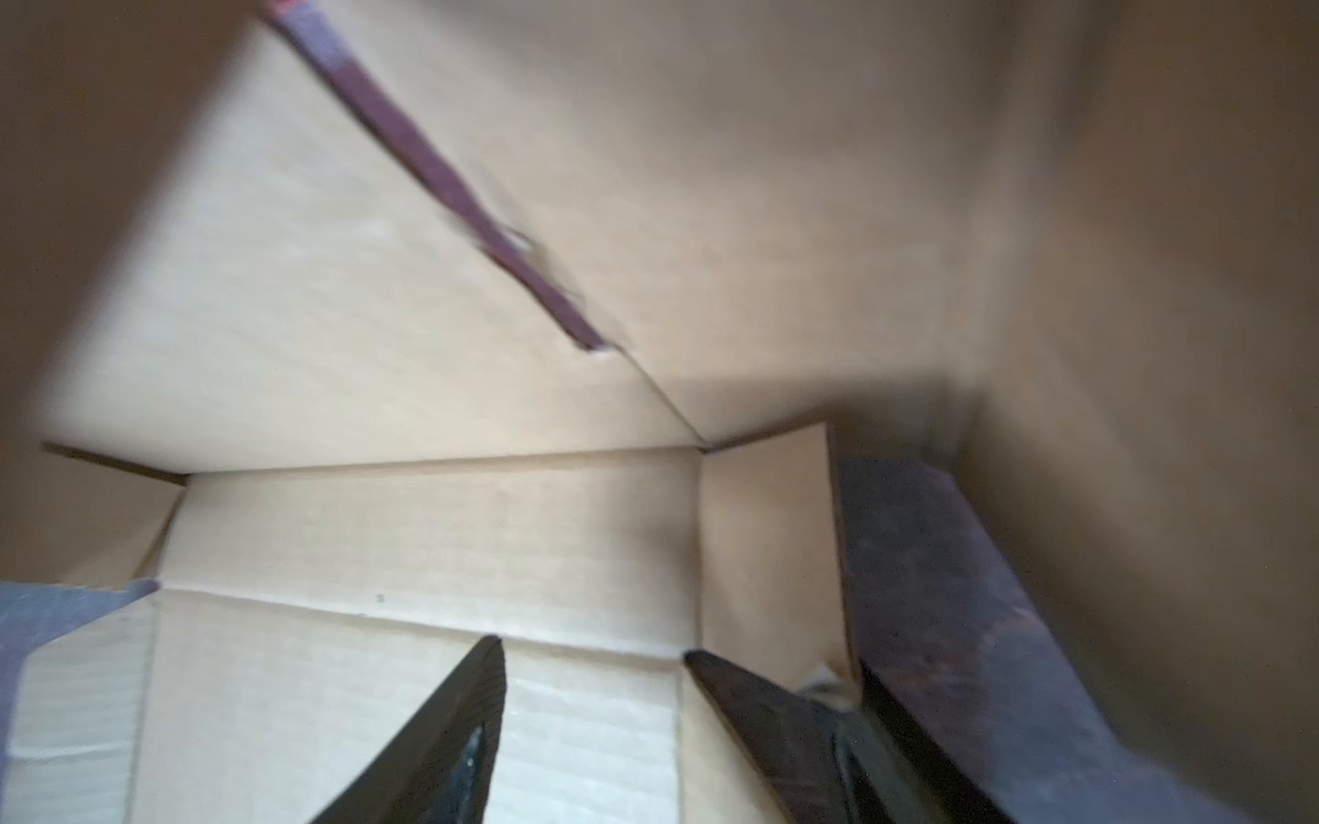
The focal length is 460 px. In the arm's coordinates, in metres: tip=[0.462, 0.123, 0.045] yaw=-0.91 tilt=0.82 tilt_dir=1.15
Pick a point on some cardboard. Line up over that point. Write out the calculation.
Cardboard: at (336, 579)
Spot straight below the gripper: (696, 634)
Gap right in the picture ≈ -0.141 m
Gap up in the picture ≈ 0.007 m
Picture right, in the arm's axes = (cos(yaw), sin(yaw)) = (cos(-0.91), sin(-0.91)) = (0.614, -0.790)
Picture up, in the arm's axes = (-sin(yaw), cos(yaw)) = (0.790, 0.614)
Move = gap right × picture right + gap up × picture up = -0.141 × (0.614, -0.790) + 0.007 × (0.790, 0.614) = (-0.081, 0.116) m
Goal = tip + move = (0.462, 0.123) + (-0.081, 0.116) = (0.381, 0.239) m
Distance to move = √((-0.081)² + 0.116²) = 0.141 m
Already lined up (within 0.02 m)? 0.141 ≥ 0.02, so no
